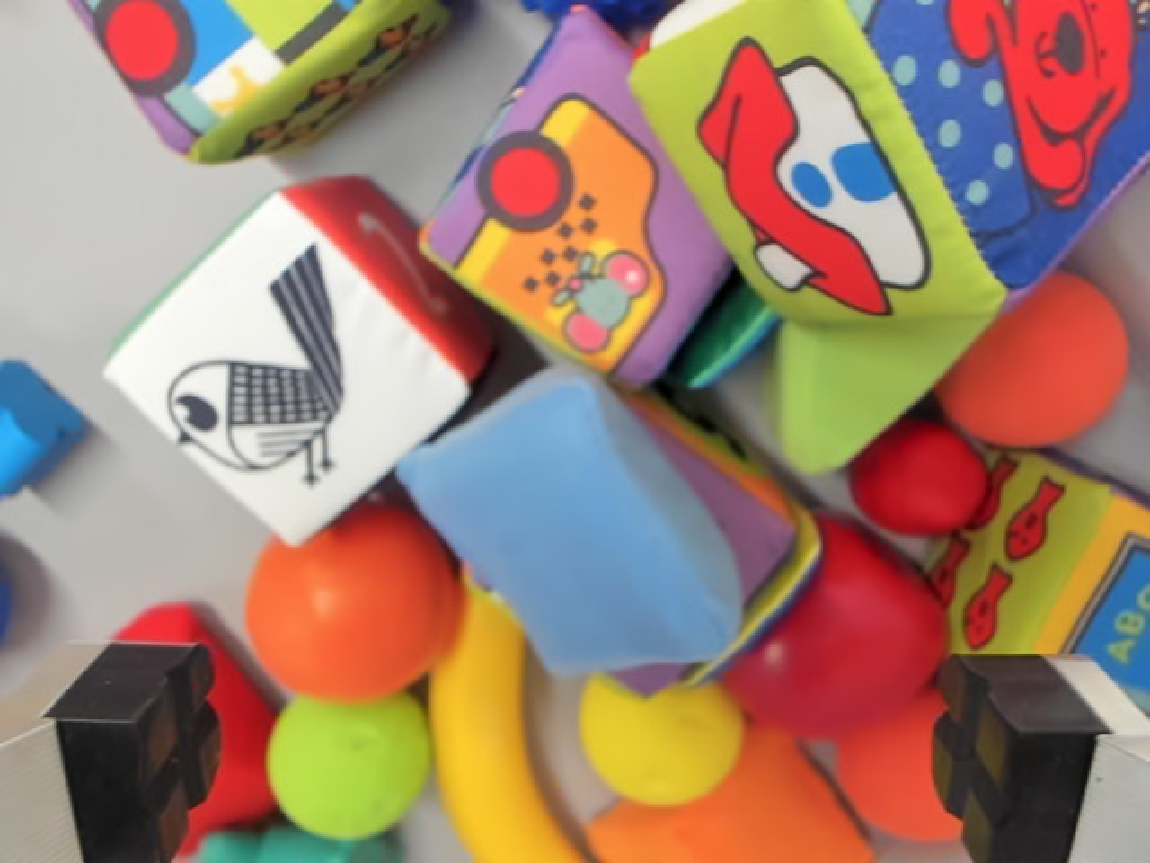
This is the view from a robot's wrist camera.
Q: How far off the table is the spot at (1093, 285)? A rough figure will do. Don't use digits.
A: Three centimetres.
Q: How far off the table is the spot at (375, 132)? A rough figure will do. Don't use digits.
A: Zero centimetres.
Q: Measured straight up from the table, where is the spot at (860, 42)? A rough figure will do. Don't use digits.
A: Sixteen centimetres.
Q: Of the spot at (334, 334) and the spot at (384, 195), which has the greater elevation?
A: The spot at (334, 334).
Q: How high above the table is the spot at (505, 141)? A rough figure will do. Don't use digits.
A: Eight centimetres.
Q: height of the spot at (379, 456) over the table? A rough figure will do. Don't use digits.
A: Seven centimetres.
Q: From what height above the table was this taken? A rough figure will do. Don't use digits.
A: Thirty-four centimetres.
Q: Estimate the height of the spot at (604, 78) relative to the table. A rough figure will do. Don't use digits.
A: Eight centimetres.
